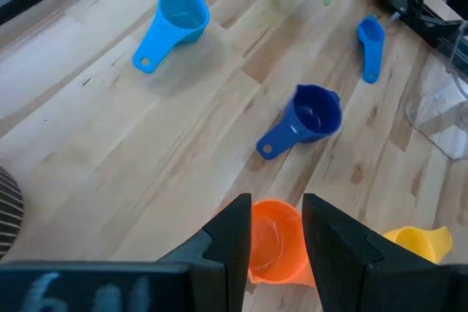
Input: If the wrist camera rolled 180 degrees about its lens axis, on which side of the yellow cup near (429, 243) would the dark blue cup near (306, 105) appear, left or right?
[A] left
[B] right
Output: [B] right
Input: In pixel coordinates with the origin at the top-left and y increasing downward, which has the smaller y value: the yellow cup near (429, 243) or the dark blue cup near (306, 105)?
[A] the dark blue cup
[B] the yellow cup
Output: [A] the dark blue cup
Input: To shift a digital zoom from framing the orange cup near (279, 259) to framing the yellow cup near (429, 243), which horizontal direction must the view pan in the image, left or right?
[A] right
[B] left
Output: [A] right
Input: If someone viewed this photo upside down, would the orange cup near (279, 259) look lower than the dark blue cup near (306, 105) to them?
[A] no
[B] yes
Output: [A] no
